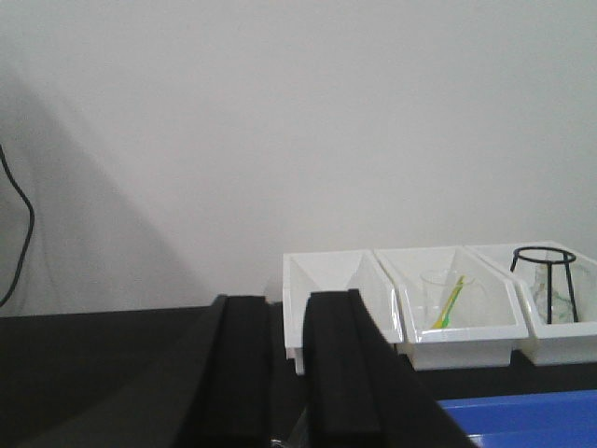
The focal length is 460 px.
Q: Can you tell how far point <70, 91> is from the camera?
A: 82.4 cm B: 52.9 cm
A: A: 82.4 cm
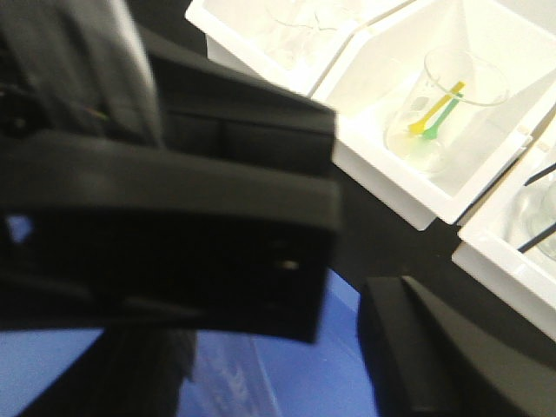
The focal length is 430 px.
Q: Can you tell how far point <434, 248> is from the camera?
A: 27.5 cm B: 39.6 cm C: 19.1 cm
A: B: 39.6 cm
